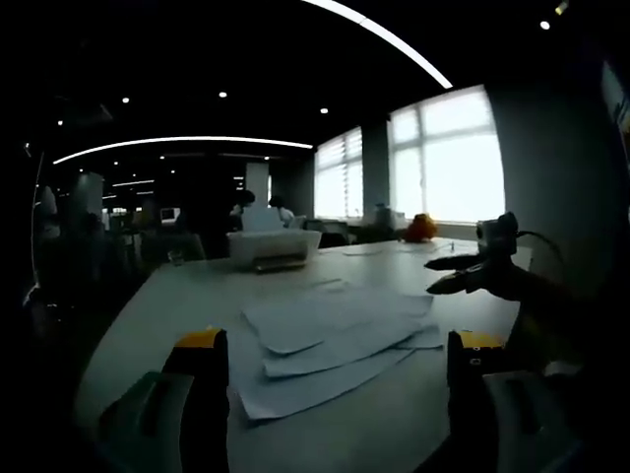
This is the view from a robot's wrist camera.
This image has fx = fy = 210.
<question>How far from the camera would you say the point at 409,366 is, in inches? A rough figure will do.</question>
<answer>approx. 10 inches</answer>
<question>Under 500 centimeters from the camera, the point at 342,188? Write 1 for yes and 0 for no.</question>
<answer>1</answer>
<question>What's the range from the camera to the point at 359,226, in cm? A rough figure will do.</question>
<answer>approx. 343 centimeters</answer>
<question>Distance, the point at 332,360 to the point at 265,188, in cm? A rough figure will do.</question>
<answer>approx. 609 centimeters</answer>
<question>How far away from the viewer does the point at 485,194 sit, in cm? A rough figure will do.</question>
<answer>approx. 185 centimeters</answer>
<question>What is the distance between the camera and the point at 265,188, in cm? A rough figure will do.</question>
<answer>approx. 582 centimeters</answer>
